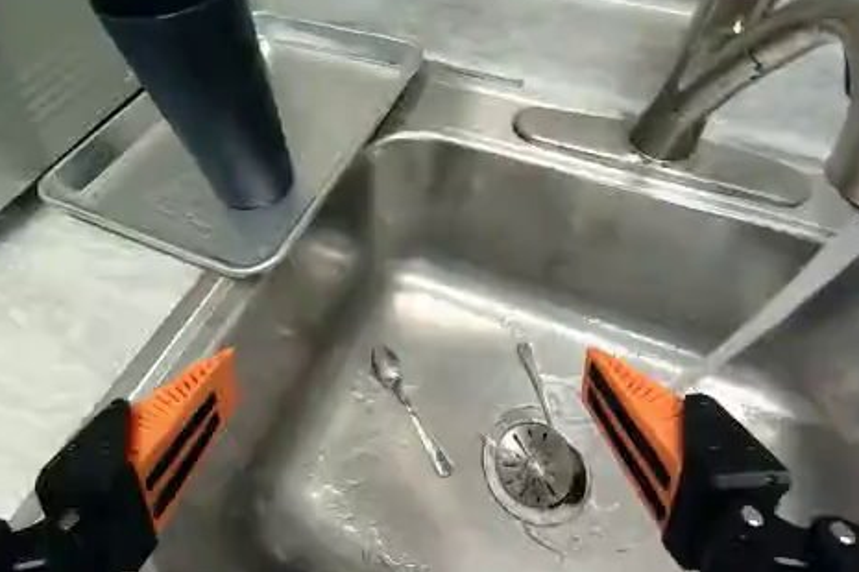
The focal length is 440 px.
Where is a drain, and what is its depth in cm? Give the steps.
Location: (540, 478)
Opposite edges: (499, 502), (566, 439)
Span in the image = sqrt((566 - 499)^2 + (502 - 439)^2) = 92 px
Physical span: about 9.8 cm
Depth = focal length * physical span / span in the image = 440 * 9.8 / 92 = 46.9 cm
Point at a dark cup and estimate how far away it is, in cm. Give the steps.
Location: (228, 119)
Opposite edges: (159, 110), (257, 45)
Span in the image = sqrt((257 - 159)^2 + (110 - 45)^2) = 118 px
Physical span: about 7.8 cm
Depth = focal length * physical span / span in the image = 440 * 7.8 / 118 = 29.1 cm
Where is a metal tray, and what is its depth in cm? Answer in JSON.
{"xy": [128, 179], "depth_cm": 38.9}
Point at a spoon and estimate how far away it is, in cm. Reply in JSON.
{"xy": [383, 360], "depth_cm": 51.2}
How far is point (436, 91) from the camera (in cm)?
46.7
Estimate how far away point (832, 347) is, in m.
0.40
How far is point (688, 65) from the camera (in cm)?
32.2
